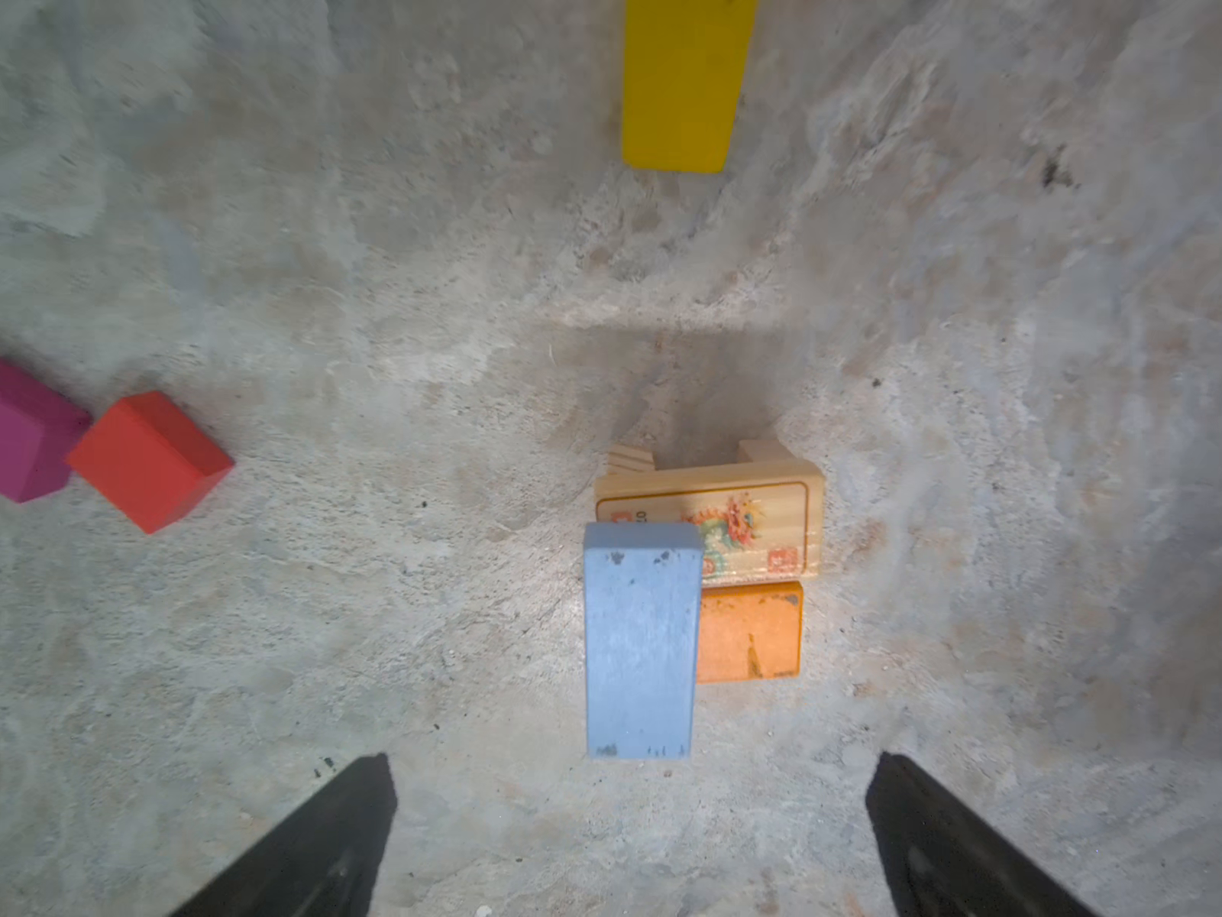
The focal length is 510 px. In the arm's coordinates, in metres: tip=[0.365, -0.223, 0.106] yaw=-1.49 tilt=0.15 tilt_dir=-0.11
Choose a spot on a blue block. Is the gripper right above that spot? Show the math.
Blue block: pixel (642, 639)
Going straight down, the gripper lands at: (622, 655)
Gap right in the picture ~ 0.005 m
Gap up in the picture ~ 0.005 m
Picture right, in the arm's axes = (cos(yaw), sin(yaw)) = (cos(-1.49), sin(-1.49)) = (0.081, -0.997)
Picture up, in the arm's axes = (-sin(yaw), cos(yaw)) = (0.997, 0.081)
Move = gap right * picture right + gap up * picture up = 0.005 * (0.081, -0.997) + 0.005 * (0.997, 0.081) = (0.005, -0.005) m
Goal = tip + move = (0.365, -0.223) + (0.005, -0.005) = (0.370, -0.228) m
Distance to move = sqrt(0.005**2 + (-0.005)**2) = 0.007 m
Lined up (within 0.02 m)? 0.007 < 0.02, so yes
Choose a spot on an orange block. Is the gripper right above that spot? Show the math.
Orange block: pixel (749, 631)
Going straight down, the gripper lands at: (622, 655)
Gap right in the picture ~ 0.037 m
Gap up in the picture ~ -0.004 m
Picture right, in the arm's axes = (cos(yaw), sin(yaw)) = (cos(-1.49), sin(-1.49)) = (0.081, -0.997)
Picture up, in the arm's axes = (-sin(yaw), cos(yaw)) = (0.997, 0.081)
Move = gap right * picture right + gap up * picture up = 0.037 * (0.081, -0.997) + (-0.004) * (0.997, 0.081) = (-0.001, -0.037) m
Goal = tip + move = (0.365, -0.223) + (-0.001, -0.037) = (0.364, -0.260) m
Distance to move = sqrt((-0.001)**2 + (-0.037)**2) = 0.037 m
Lined up (within 0.02 m)? 0.037 >= 0.02, so no
